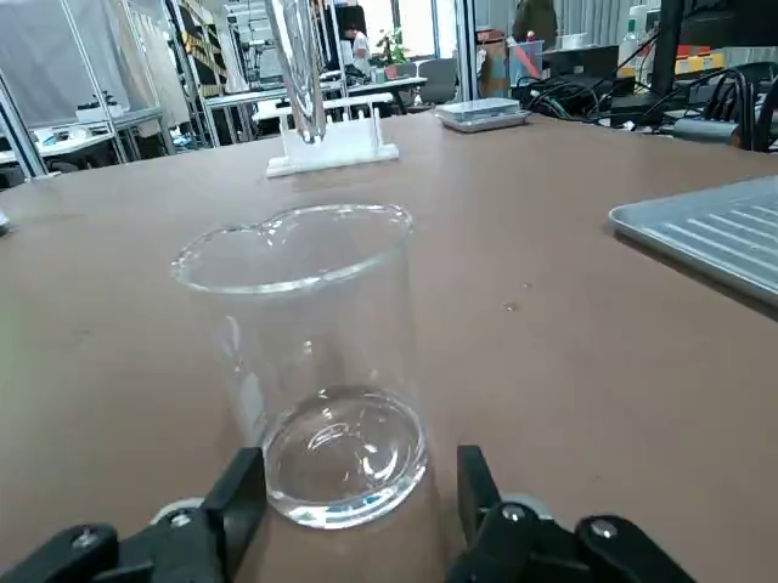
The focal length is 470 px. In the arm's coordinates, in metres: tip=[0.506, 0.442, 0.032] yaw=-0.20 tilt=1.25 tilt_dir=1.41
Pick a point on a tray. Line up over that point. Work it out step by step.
Tray: pixel (720, 231)
Where the gripper would land: (375, 509)
Gap right in the image ≈ 0.248 m
Gap up in the image ≈ 0.211 m
Image right, in the arm's axes = (cos(yaw), sin(yaw)) = (cos(-0.20), sin(-0.20)) = (0.980, -0.199)
Image up, in the arm's axes = (-sin(yaw), cos(yaw)) = (0.199, 0.980)
Move = gap right · image right + gap up · image up = 0.248 · (0.980, -0.199) + 0.211 · (0.199, 0.980) = (0.285, 0.157) m
New position = tip + move = (0.506, 0.442) + (0.285, 0.157) = (0.791, 0.599) m
Distance to move = √(0.285² + 0.157²) = 0.325 m
Lined up before moving (within 0.02 m)? 0.325 ≥ 0.02, so no
